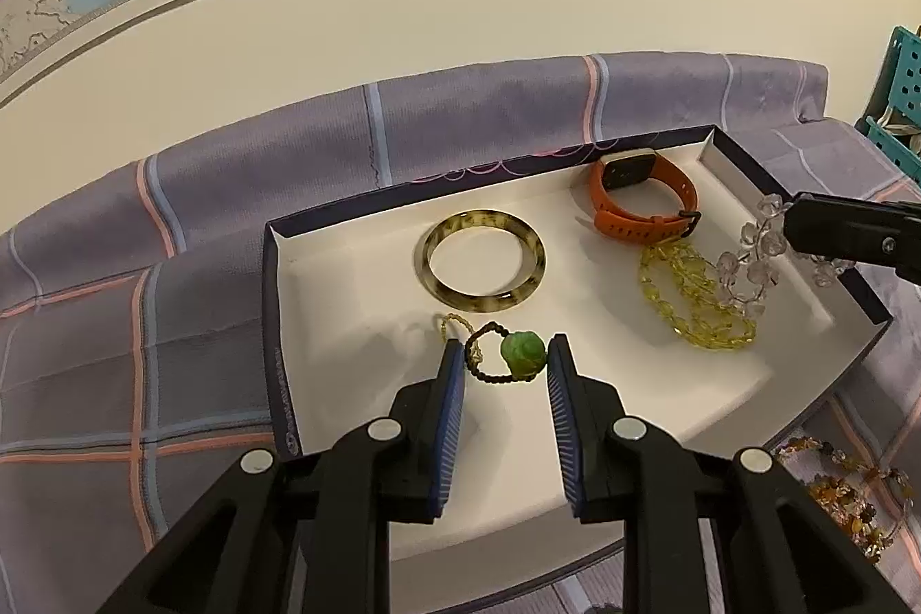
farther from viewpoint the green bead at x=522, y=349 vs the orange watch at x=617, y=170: The orange watch.
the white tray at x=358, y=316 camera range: 19cm.
